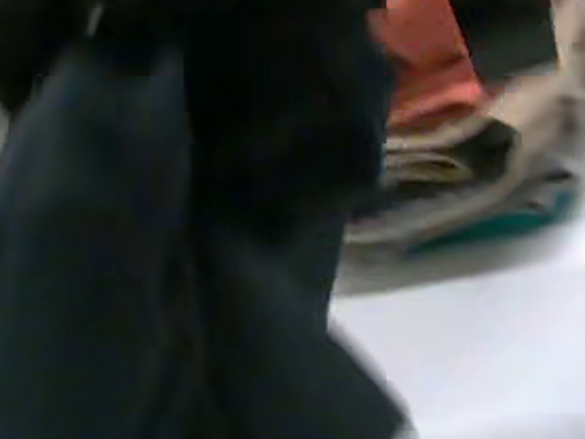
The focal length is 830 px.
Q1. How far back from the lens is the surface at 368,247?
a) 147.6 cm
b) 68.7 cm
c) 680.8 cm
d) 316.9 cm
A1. b

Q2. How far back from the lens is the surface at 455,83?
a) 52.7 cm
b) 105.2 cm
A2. a

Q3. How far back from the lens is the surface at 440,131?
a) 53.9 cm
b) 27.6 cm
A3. a

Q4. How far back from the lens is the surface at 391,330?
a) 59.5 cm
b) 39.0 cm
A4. a

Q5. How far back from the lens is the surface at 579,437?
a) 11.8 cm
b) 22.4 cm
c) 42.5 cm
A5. c

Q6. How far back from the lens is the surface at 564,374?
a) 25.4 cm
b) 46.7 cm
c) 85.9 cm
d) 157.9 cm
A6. b

